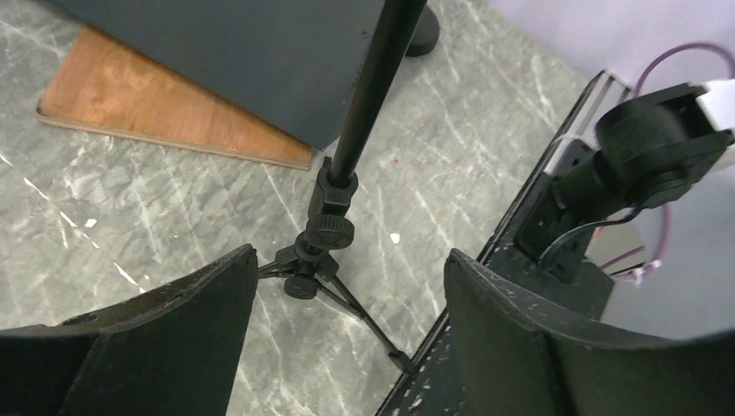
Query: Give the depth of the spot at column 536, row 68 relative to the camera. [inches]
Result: Approximately 21.0 in.
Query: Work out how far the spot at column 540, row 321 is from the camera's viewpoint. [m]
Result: Somewhere near 0.078 m.
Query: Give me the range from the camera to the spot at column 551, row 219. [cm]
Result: The spot at column 551, row 219 sits about 39.4 cm away.
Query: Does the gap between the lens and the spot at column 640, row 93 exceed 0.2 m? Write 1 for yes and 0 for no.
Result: 1
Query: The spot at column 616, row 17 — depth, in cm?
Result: Estimated at 52.4 cm.
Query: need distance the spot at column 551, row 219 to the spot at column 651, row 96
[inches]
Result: I'd say 5.6 in.
